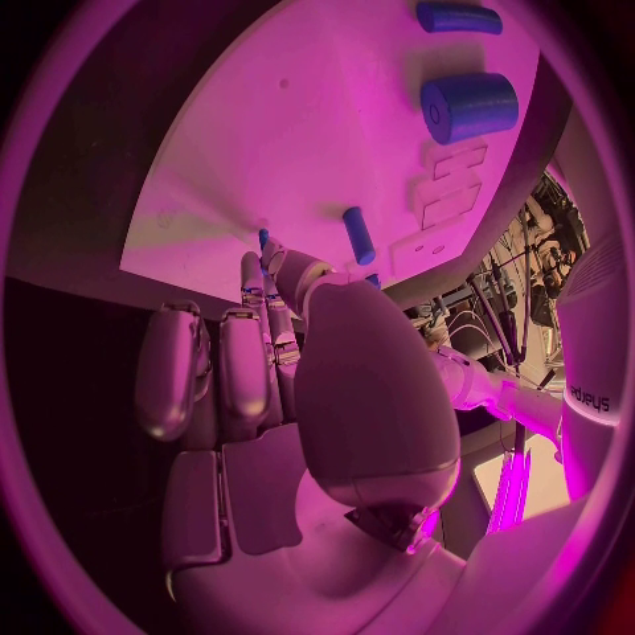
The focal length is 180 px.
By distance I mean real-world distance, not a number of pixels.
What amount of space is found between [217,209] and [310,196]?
0.074 metres

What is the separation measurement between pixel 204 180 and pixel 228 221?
0.126ft

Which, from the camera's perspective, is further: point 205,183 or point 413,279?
point 413,279

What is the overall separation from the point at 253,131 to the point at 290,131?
22 mm

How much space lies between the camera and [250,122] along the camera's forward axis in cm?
7.3

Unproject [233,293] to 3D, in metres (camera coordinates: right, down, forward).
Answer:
(-0.110, -0.027, 0.233)

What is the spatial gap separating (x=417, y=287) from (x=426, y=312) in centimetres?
129.1

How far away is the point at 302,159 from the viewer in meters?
0.102

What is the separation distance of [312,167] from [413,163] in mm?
85

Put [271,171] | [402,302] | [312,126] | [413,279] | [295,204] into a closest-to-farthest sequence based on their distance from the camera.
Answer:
[312,126] < [271,171] < [295,204] < [413,279] < [402,302]

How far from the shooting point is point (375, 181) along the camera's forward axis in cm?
12.7

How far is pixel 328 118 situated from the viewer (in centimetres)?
8.0

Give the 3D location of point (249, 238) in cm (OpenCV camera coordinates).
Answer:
(-6.0, -5.9, 15.6)

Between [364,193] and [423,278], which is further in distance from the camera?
[423,278]

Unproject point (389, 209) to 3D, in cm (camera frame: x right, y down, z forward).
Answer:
(7.8, -8.7, 15.9)

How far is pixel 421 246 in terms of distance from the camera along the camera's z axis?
224 mm

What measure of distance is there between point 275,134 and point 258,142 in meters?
0.011

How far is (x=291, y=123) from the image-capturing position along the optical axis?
0.262ft

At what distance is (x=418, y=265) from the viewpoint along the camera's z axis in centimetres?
28.7

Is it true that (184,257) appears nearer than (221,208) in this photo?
No

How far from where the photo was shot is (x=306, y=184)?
0.120 meters

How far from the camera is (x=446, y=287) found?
53.0 cm

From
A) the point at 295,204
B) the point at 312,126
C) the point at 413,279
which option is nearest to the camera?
the point at 312,126
